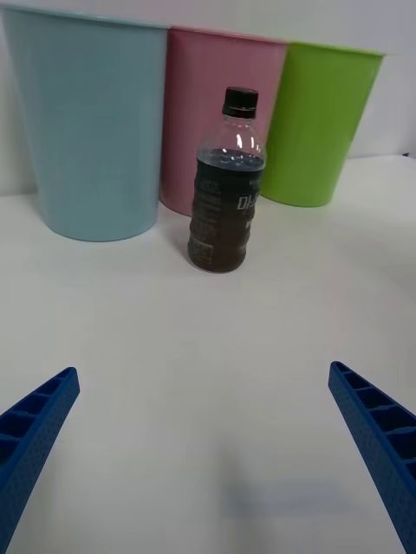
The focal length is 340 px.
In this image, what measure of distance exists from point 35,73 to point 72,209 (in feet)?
0.443

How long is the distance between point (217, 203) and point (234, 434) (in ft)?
0.689

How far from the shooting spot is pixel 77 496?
0.190 metres

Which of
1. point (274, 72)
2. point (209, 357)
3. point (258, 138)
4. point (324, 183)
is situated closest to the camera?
point (209, 357)

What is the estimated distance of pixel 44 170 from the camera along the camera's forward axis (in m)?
0.375

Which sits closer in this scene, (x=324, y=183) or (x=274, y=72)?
(x=274, y=72)

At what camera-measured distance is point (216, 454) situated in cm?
21.6

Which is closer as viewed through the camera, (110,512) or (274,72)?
(110,512)

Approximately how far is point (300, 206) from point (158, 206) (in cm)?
24.6

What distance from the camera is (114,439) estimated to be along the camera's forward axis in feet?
0.717

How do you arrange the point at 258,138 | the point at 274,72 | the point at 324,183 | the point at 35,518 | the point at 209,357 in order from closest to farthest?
1. the point at 35,518
2. the point at 209,357
3. the point at 258,138
4. the point at 274,72
5. the point at 324,183

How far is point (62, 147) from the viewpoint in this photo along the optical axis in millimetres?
348

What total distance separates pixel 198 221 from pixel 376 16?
601 millimetres

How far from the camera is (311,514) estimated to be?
19.2 centimetres

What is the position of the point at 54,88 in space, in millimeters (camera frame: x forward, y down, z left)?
(313, -176, 141)

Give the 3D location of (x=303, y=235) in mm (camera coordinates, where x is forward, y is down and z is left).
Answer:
(486, -62, -139)

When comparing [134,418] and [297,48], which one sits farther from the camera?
[297,48]

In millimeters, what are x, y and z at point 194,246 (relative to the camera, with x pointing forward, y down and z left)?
(383, -37, 14)

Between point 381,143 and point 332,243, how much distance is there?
22.04 inches

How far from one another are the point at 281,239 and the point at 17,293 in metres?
0.328

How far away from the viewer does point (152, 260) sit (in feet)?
1.307

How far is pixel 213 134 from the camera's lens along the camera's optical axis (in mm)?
325

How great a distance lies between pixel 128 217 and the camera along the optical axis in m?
0.412
